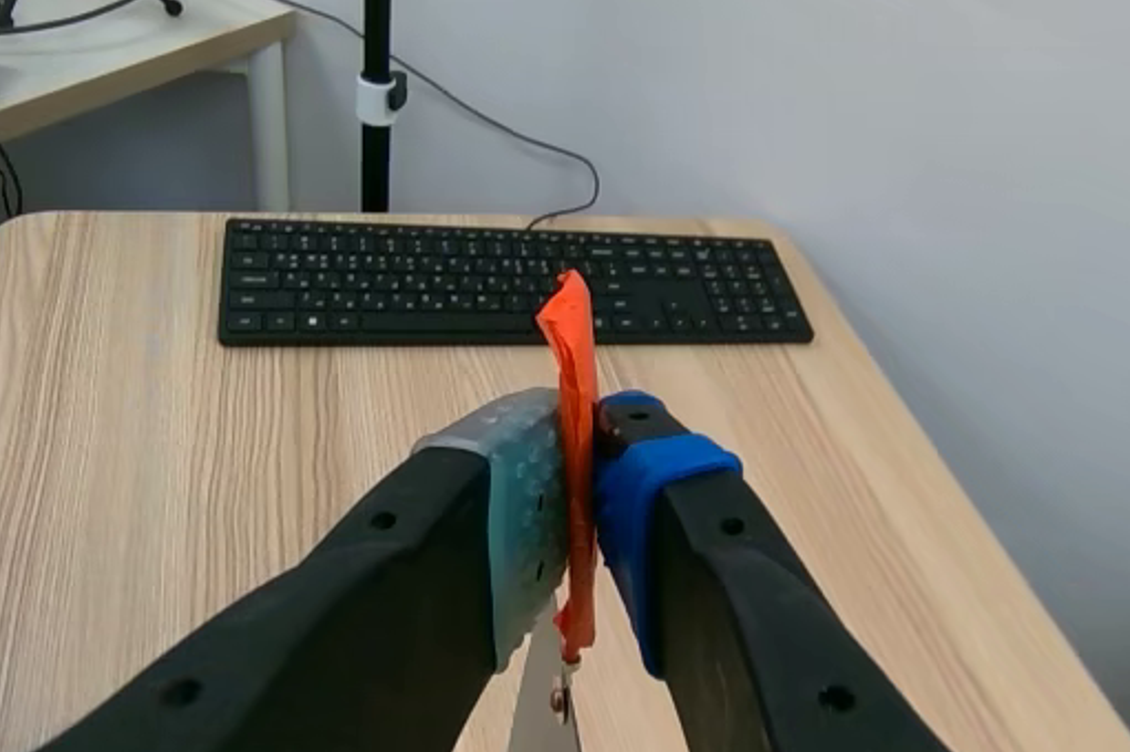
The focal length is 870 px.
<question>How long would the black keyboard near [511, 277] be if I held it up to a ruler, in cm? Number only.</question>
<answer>40.6</answer>
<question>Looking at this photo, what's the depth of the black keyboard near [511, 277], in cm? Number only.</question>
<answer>61.3</answer>
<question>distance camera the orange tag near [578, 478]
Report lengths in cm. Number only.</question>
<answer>12.3</answer>
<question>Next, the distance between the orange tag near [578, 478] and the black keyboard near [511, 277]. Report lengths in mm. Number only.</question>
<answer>510</answer>
